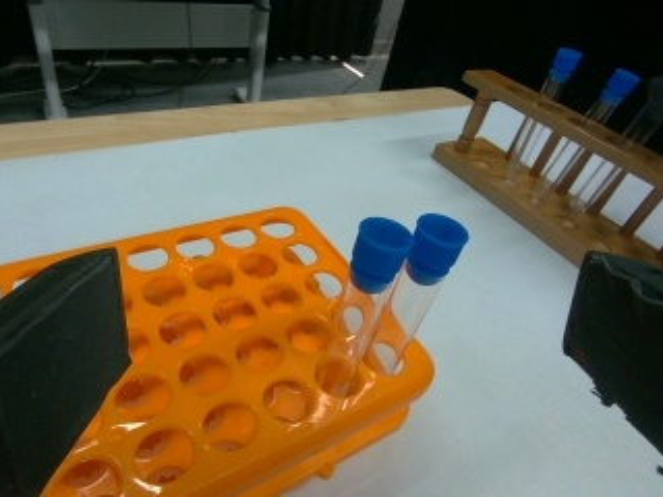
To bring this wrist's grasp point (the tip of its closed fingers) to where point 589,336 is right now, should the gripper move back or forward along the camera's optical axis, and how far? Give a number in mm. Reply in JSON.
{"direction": "back", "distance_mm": 32}

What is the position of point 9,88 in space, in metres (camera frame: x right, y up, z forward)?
(-1.234, 0.616, 1.634)

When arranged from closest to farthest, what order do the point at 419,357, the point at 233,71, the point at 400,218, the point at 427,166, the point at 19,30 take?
the point at 419,357
the point at 400,218
the point at 427,166
the point at 19,30
the point at 233,71

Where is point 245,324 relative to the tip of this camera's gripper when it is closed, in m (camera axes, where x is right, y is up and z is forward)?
(-0.039, -0.025, 0.076)

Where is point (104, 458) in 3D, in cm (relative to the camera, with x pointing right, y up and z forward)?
(-6.9, -6.4, 13.2)

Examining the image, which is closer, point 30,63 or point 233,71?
point 30,63

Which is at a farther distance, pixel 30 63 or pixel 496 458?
pixel 30 63

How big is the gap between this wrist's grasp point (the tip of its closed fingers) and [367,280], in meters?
0.02

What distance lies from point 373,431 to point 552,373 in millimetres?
132

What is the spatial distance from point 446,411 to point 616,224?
0.834 ft

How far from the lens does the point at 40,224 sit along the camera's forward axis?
0.874ft

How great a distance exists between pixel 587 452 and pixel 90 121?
0.45m

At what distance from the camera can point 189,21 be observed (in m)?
1.52

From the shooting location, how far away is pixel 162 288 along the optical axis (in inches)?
7.51

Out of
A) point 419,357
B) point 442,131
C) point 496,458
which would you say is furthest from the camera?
point 442,131

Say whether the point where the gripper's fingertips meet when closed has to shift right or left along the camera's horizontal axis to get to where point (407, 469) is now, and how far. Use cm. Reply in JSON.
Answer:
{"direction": "right", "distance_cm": 3.1}

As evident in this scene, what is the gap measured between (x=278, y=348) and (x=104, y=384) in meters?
0.11

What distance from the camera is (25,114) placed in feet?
5.00

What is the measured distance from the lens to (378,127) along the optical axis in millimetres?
475

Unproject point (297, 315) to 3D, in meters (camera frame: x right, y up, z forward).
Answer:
(-0.015, -0.029, 0.192)

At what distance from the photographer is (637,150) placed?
12.59 inches

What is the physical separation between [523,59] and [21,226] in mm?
1197

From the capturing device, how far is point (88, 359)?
0.233 feet

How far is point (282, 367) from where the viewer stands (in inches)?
6.71

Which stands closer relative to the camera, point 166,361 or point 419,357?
point 166,361

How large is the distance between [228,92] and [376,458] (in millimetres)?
1976

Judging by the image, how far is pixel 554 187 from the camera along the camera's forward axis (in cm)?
41.1
